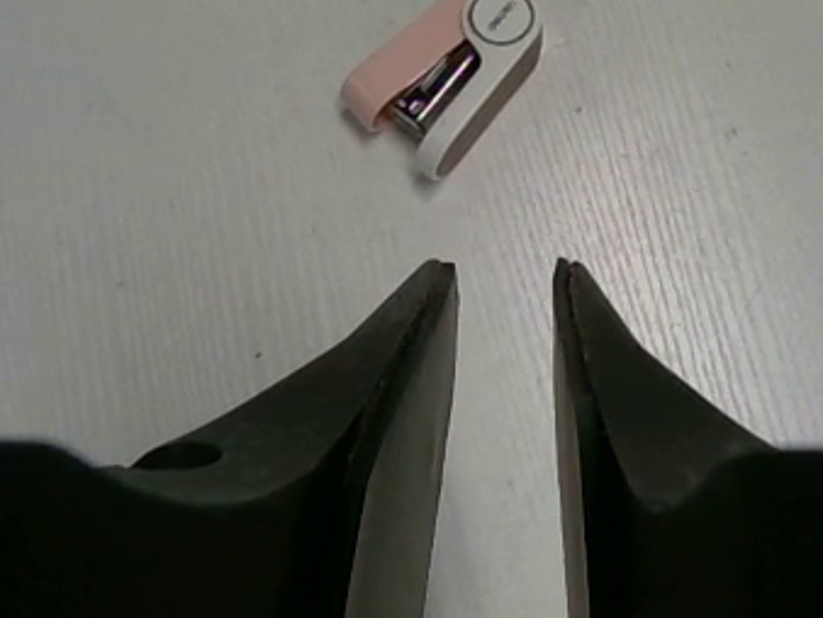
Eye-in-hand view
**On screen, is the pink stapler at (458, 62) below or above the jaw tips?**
above

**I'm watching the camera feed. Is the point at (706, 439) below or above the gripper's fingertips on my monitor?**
below

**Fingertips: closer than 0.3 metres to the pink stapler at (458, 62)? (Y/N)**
Y

